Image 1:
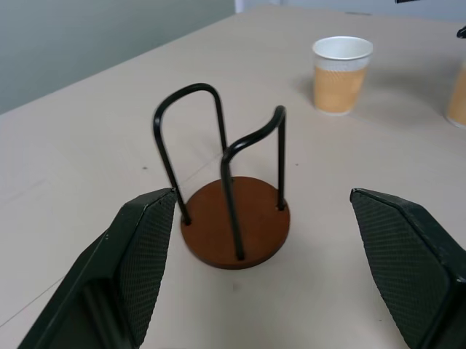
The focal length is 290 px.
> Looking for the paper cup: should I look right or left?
right
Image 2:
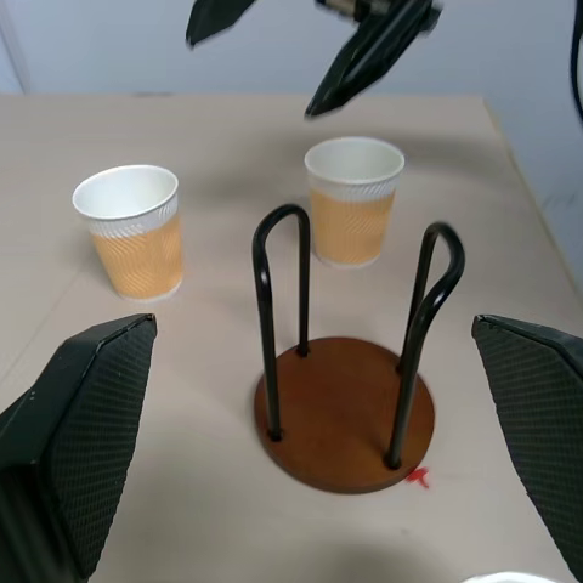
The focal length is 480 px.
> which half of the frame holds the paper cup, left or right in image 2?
left
